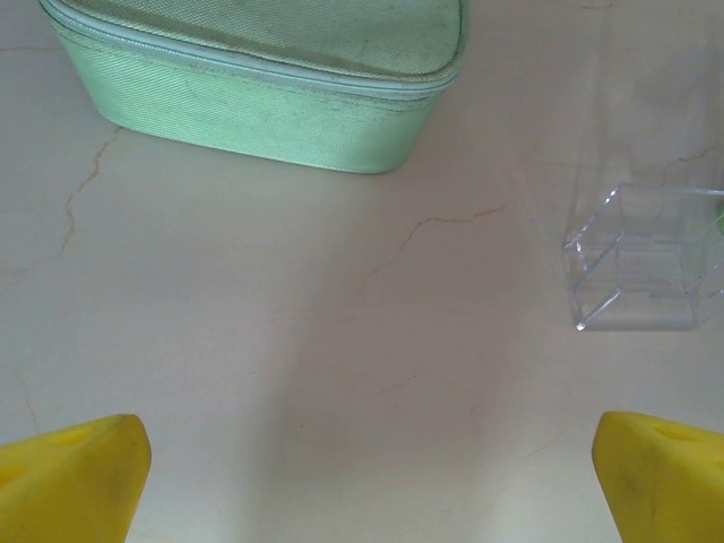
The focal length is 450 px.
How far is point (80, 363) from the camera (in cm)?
24.4
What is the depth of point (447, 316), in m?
0.29
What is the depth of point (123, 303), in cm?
25.7
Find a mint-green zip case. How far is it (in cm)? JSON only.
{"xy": [325, 84], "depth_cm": 23.0}
